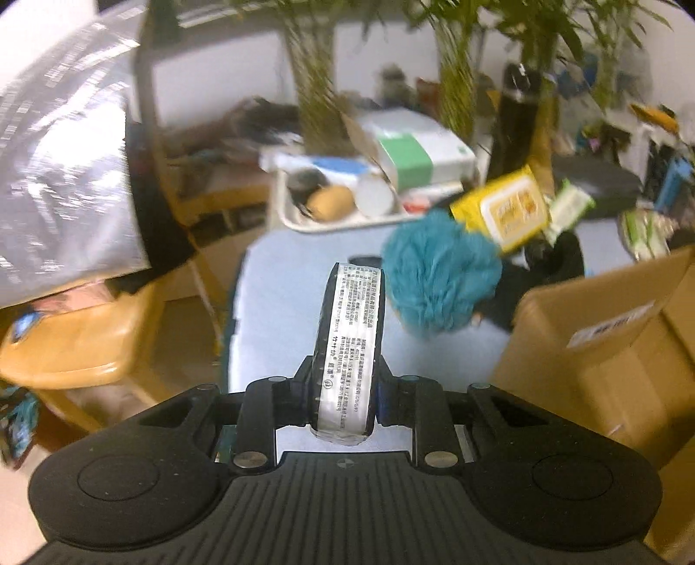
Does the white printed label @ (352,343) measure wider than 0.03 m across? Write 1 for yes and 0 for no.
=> 0
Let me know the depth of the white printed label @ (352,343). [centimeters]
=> It's roughly 12 cm from the lens.
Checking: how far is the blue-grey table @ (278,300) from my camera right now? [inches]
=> Maybe 15 in.
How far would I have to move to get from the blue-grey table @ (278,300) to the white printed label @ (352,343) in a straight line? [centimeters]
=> That's roughly 27 cm.
